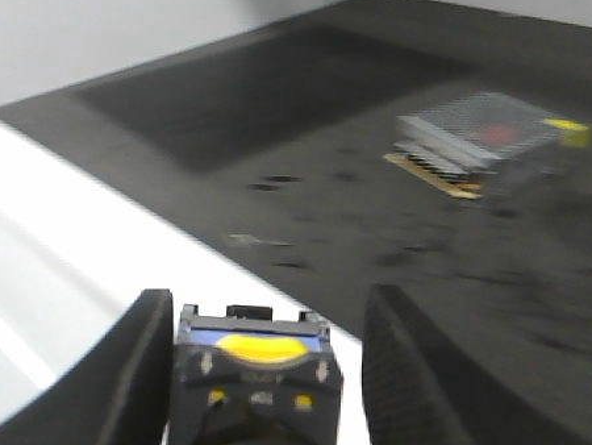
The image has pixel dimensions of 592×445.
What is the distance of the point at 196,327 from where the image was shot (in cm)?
11.4

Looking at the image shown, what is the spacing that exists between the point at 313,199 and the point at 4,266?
276 millimetres

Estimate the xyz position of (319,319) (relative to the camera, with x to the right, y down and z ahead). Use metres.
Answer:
(0.004, 0.018, 0.123)

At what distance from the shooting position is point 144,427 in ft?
0.309

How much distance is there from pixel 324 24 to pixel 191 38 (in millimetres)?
211

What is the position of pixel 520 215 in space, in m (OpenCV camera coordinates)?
(0.171, -0.006, 0.511)

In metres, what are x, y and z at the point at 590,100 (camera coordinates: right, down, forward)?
(0.311, -0.130, 0.703)

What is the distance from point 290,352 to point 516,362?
307mm

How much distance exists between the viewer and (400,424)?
98mm

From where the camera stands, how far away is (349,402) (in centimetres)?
33.6

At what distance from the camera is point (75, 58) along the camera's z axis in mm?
760

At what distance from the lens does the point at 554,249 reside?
0.473 meters

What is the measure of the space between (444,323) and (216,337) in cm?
31.8

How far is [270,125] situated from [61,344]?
28.3 cm

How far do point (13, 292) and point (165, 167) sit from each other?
174 millimetres

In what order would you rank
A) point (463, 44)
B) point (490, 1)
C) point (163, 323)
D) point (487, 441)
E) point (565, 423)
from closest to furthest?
point (487, 441)
point (163, 323)
point (565, 423)
point (463, 44)
point (490, 1)

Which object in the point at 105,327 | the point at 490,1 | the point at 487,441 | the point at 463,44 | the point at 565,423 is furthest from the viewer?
the point at 490,1

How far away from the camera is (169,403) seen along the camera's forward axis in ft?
0.354

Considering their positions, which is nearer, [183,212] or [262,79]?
[183,212]

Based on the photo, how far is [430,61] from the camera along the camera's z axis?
817 millimetres

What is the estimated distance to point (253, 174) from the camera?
0.567 metres

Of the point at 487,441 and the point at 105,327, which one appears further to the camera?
the point at 105,327
